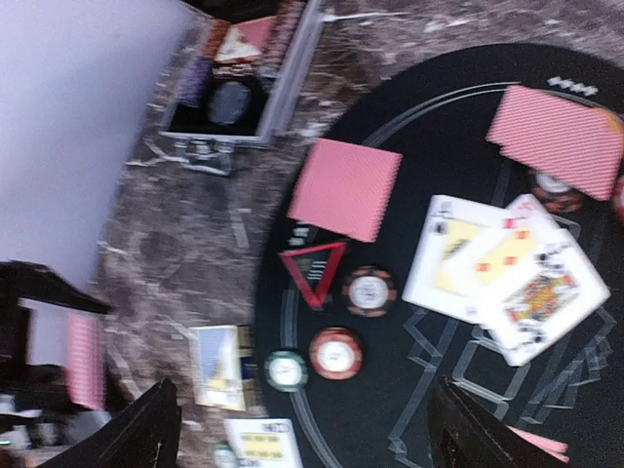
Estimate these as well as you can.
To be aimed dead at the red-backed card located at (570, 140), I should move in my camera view up.
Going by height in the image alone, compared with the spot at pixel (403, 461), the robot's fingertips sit higher.
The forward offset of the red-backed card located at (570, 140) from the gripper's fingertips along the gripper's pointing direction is 140 millimetres.
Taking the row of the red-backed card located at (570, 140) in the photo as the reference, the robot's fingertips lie below it.
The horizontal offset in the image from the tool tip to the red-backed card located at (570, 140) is 202 millimetres to the right.
